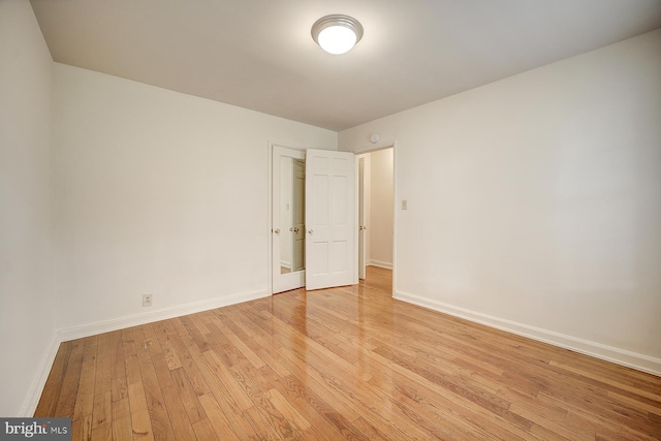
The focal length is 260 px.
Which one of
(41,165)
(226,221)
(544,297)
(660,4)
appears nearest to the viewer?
(660,4)

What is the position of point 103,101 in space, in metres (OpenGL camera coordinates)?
(-2.25, 1.18, -2.63)

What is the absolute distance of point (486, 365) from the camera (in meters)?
2.12

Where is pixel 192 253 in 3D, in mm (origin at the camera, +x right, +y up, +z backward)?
(-1651, -396, -3162)

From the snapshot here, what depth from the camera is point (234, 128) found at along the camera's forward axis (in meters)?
3.48

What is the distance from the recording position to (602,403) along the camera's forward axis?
5.60ft

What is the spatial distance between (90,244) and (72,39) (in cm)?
176

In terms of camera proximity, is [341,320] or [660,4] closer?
[660,4]

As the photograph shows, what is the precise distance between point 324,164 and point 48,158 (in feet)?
9.94

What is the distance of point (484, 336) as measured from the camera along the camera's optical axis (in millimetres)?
2613

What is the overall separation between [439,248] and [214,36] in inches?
124

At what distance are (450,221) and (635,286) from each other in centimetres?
154

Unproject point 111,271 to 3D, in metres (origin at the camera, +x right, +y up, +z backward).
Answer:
(-2.22, -0.51, -2.67)

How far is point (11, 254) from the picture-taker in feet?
4.80

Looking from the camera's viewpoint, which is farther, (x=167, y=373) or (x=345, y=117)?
(x=345, y=117)

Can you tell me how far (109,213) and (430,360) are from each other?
3308 millimetres

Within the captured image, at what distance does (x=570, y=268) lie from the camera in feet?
7.76

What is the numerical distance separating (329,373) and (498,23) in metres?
2.86

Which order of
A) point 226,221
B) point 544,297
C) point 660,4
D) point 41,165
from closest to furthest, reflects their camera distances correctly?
point 660,4 < point 41,165 < point 544,297 < point 226,221

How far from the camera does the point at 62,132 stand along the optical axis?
2.45 meters

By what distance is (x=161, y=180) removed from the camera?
2.94 metres

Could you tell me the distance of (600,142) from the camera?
2.22 meters

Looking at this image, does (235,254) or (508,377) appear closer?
(508,377)
